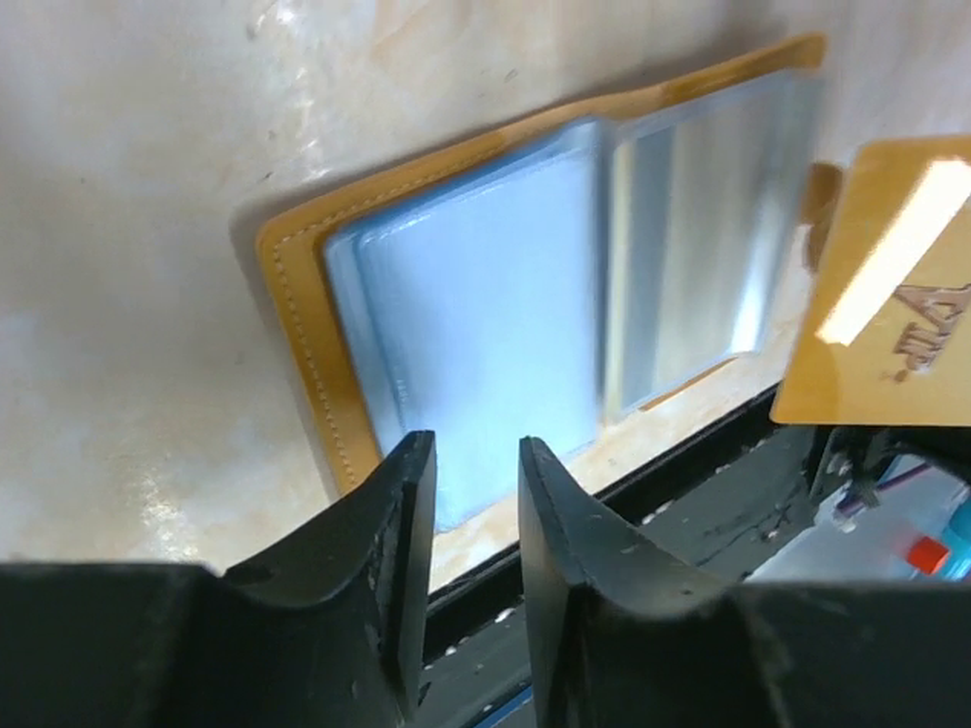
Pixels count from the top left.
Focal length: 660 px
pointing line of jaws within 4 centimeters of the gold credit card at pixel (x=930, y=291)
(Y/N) N
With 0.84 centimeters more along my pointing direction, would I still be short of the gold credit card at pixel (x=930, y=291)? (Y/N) Y
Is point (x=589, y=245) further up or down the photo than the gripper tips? up
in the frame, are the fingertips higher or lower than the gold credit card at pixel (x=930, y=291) lower
